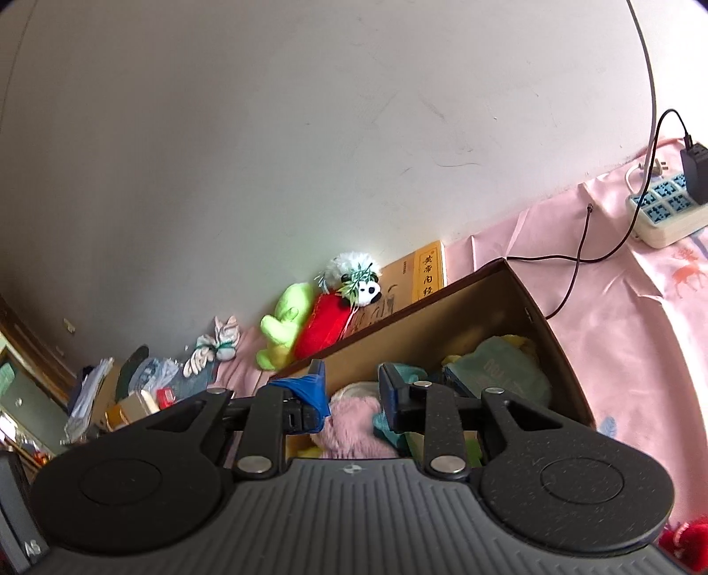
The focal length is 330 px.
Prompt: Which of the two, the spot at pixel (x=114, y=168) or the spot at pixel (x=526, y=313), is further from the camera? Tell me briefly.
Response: My answer is the spot at pixel (x=114, y=168).

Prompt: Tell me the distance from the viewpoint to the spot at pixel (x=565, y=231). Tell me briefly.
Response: About 0.417 metres from the camera.

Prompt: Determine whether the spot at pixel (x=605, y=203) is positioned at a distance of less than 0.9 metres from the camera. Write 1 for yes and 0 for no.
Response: 1

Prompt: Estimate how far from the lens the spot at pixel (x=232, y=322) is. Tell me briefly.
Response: Its depth is about 0.831 metres.

